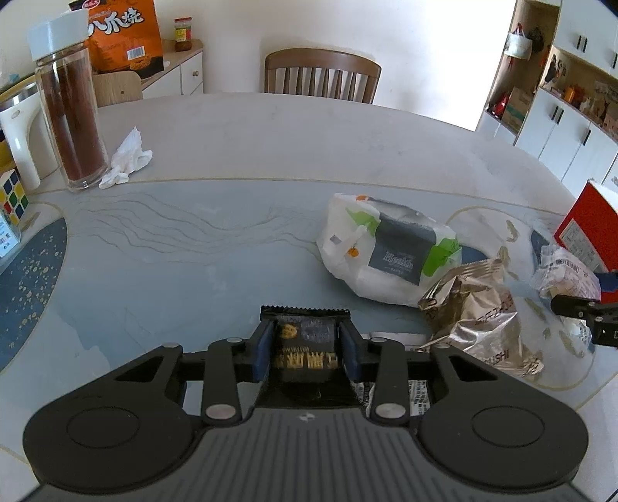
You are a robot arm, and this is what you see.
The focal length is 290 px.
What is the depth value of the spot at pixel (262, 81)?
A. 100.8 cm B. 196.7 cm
A. 100.8 cm

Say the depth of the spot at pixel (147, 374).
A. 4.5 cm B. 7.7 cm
B. 7.7 cm

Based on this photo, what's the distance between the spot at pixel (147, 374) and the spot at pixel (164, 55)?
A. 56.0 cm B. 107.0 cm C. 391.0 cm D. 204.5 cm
B. 107.0 cm

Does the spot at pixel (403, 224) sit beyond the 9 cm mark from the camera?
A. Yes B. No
A. Yes

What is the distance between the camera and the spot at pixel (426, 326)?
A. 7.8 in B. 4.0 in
A. 7.8 in

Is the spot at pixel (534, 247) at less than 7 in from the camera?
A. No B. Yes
A. No

